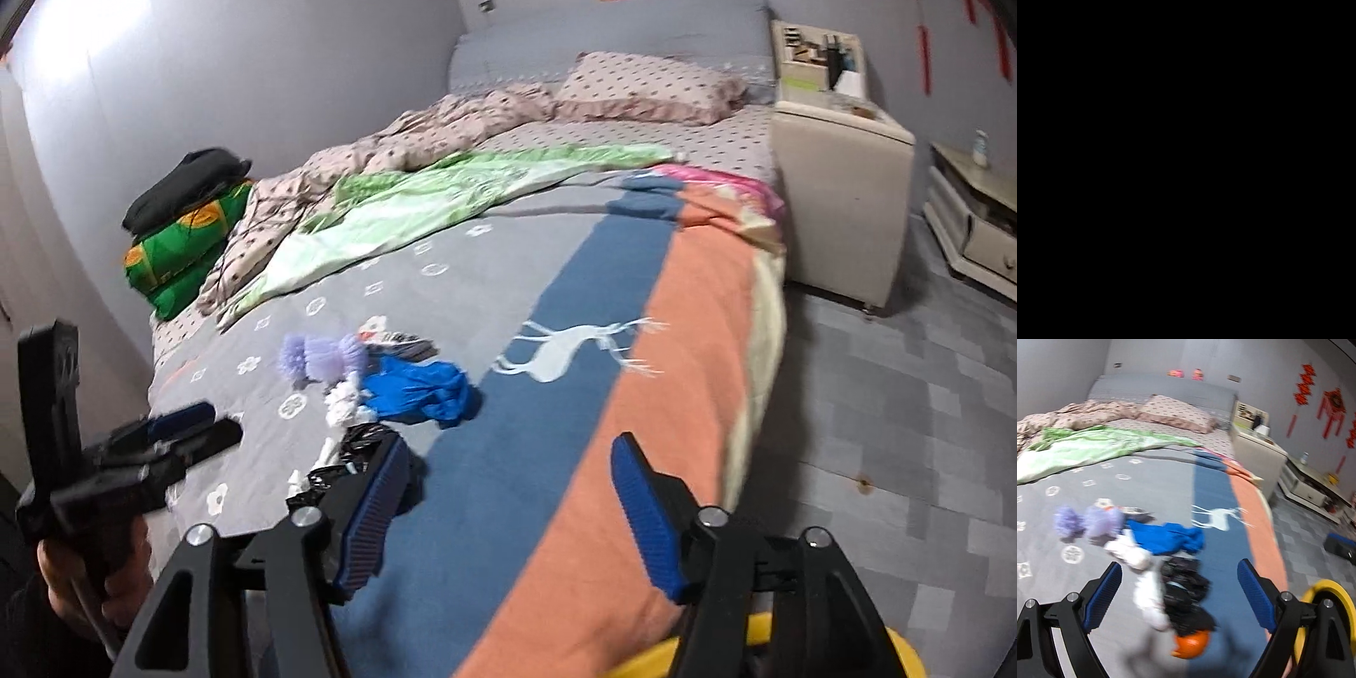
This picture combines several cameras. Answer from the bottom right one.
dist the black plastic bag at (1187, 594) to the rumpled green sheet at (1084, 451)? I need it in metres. 0.673
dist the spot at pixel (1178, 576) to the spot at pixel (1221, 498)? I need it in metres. 0.303
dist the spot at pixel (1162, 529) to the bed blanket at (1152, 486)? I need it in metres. 0.200
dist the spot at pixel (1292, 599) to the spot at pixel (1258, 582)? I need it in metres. 0.024
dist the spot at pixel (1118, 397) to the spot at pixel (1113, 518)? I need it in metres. 2.155
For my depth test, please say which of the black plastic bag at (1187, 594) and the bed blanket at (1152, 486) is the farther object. bed blanket
